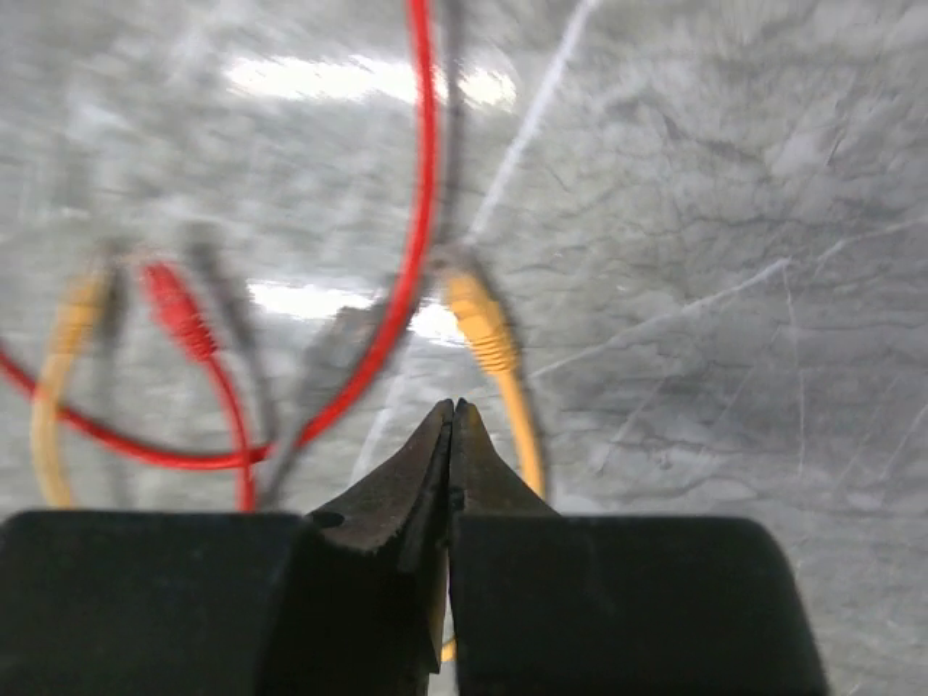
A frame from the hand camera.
[INFO] the red plug at (179, 315) horizontal offset from tool tip: 10 centimetres to the left
[INFO] the red plug at (179, 315) ahead of fingertips along the gripper's axis: 5 centimetres
